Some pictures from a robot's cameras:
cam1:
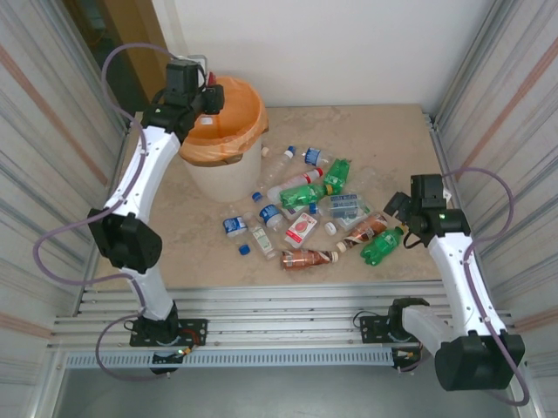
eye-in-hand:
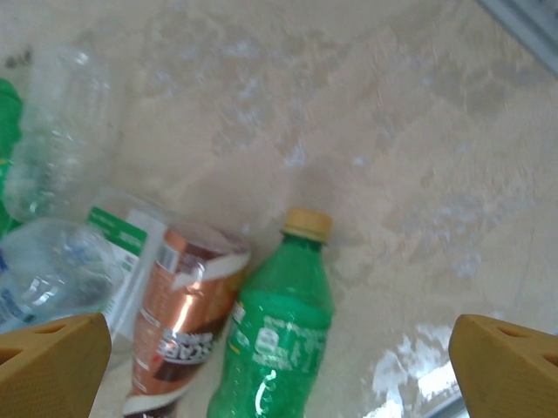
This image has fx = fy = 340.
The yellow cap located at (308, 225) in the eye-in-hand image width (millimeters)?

A gripper closing on the yellow cap located at (308, 225) in the eye-in-hand image needs an opening of about 17 millimeters.

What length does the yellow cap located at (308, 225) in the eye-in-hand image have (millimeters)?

In the real world, the longest dimension of the yellow cap located at (308, 225) in the eye-in-hand image is about 28 millimeters.

